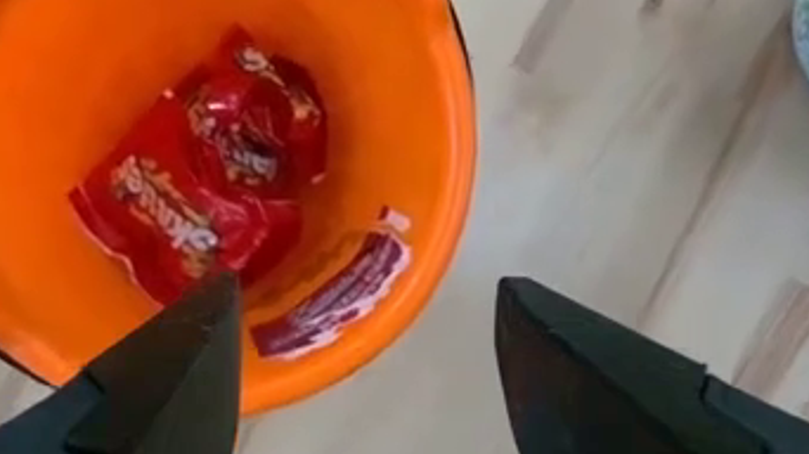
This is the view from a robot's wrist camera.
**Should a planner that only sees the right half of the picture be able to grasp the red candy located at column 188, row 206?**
no

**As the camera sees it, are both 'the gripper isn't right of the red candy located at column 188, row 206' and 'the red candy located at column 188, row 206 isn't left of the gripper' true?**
no

